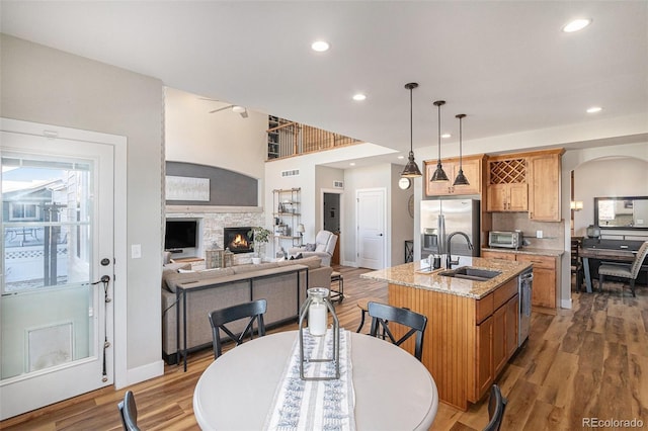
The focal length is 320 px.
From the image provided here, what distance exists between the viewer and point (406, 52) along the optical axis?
243cm

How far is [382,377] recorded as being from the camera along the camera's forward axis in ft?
4.61

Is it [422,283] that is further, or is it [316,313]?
[422,283]

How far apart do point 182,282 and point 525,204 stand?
5.22 meters

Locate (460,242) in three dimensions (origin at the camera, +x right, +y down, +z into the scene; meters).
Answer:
(2.34, 0.46, 5.41)

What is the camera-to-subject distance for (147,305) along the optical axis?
114 inches

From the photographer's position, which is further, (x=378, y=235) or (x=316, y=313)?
(x=378, y=235)

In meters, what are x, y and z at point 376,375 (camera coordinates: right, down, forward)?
(0.24, 0.72, 1.42)

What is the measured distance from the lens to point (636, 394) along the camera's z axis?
258 cm

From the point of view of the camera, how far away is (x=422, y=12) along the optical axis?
194 centimetres

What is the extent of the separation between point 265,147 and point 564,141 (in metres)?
7.30

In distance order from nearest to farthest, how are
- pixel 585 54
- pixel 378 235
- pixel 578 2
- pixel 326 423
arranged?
1. pixel 326 423
2. pixel 578 2
3. pixel 585 54
4. pixel 378 235

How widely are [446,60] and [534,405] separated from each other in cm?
282

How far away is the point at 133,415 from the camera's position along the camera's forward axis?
3.46 ft

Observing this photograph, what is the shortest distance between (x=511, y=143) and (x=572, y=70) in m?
2.35

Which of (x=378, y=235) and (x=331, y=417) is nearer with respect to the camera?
(x=331, y=417)

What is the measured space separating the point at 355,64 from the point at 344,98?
0.81 metres

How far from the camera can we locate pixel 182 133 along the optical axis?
789 centimetres

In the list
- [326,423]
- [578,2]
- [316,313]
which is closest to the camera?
[326,423]

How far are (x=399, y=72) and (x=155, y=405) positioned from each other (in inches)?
134

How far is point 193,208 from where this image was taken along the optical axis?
26.4ft

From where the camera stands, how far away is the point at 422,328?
184cm

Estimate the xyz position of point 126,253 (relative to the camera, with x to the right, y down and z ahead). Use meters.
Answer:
(-1.73, 0.33, 2.76)
